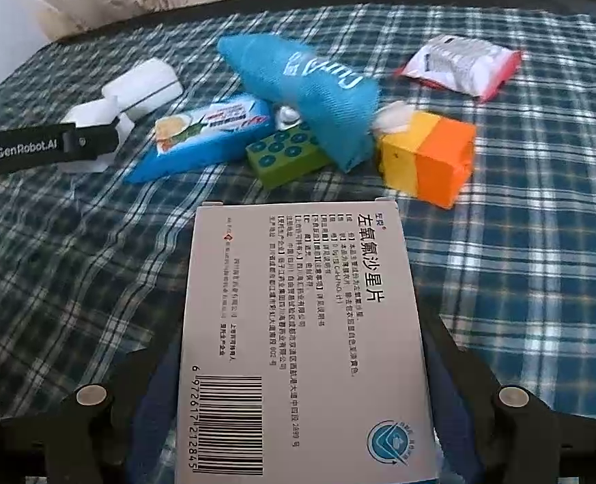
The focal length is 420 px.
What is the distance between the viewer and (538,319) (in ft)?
0.500

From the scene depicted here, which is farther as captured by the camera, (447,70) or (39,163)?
(447,70)

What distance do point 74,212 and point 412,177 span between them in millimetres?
222

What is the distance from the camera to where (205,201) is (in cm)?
24.0

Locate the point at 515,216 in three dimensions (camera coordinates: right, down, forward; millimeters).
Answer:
(107, -11, 187)

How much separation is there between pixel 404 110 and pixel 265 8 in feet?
1.069

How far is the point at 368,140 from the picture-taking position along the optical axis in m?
0.203

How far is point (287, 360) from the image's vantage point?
10.1 cm

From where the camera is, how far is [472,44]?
25.1 centimetres

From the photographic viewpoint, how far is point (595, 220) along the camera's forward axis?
17.1 cm

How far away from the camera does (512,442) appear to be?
64mm

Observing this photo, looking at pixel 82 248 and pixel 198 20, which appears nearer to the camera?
pixel 82 248

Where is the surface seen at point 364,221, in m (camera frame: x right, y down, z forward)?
(0.020, -0.006, 0.123)

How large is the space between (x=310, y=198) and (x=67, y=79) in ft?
1.330

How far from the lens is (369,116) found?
19.5 centimetres

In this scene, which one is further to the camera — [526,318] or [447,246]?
[447,246]

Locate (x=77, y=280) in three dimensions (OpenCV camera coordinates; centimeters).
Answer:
(-12.9, 2.5, 22.2)

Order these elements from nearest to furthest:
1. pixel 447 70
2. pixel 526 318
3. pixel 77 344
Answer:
pixel 526 318
pixel 77 344
pixel 447 70

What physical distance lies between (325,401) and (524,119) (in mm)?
219

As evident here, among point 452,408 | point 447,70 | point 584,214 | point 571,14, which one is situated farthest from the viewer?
point 571,14

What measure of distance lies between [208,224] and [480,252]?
0.406 ft

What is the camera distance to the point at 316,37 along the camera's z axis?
0.348 metres

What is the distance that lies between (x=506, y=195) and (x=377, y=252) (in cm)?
11.8
